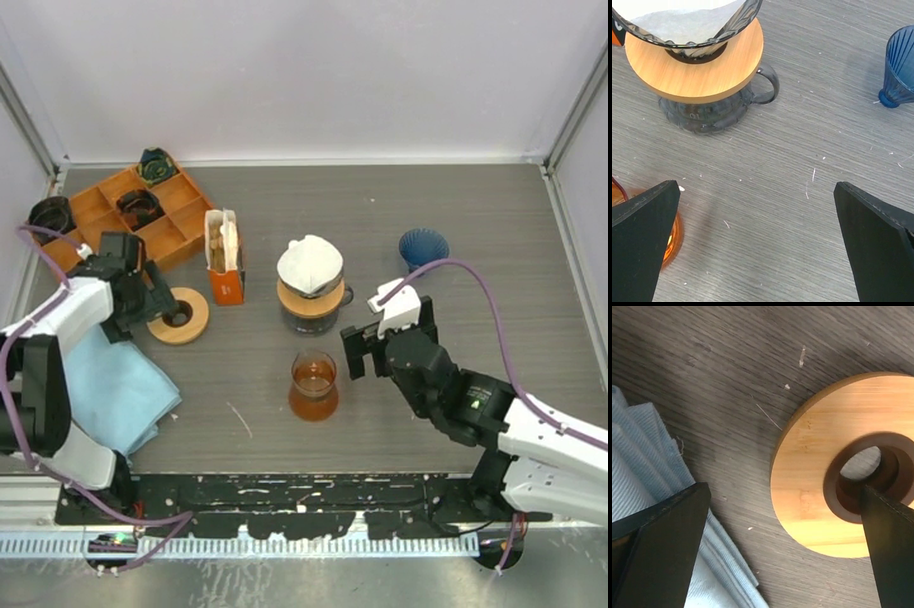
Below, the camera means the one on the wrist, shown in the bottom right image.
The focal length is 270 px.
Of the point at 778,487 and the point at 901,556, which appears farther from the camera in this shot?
the point at 778,487

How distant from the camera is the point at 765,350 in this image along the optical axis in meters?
0.142

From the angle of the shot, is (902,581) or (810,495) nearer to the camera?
(902,581)

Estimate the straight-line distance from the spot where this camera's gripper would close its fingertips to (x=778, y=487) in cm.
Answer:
0.3

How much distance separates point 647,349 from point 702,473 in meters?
0.074

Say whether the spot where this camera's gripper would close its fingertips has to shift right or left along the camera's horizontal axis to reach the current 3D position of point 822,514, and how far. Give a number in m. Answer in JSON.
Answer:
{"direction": "right", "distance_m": 0.024}

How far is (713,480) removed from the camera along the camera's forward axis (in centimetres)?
17.4

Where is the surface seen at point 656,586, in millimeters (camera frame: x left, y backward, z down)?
(36, -94, 44)

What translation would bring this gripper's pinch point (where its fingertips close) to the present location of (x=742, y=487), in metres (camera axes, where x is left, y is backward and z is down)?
(0.024, -0.029, 0.001)

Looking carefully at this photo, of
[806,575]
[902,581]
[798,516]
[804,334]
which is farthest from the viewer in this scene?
[806,575]

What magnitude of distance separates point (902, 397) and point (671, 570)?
12.9 cm

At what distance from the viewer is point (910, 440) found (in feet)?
0.459

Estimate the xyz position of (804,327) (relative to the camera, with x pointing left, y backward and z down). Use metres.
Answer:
(-0.021, -0.137, -0.066)

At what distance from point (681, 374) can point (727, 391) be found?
0.024 m

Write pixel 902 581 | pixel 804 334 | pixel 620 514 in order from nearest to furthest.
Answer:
pixel 902 581 → pixel 620 514 → pixel 804 334

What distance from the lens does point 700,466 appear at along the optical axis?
6.67 inches

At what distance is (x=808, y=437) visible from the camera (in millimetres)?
137

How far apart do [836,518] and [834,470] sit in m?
0.034

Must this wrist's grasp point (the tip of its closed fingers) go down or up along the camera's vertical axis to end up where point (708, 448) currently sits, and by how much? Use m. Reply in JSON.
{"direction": "up", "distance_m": 0.023}

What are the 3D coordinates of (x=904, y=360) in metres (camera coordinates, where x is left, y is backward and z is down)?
(-0.079, -0.146, -0.054)

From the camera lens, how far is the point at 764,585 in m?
0.220

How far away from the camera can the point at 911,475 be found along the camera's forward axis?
0.153m

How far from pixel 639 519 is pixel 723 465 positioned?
77 millimetres

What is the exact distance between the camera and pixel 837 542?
17.0cm

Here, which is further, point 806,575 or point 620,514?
point 806,575

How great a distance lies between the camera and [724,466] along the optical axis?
17.1 cm
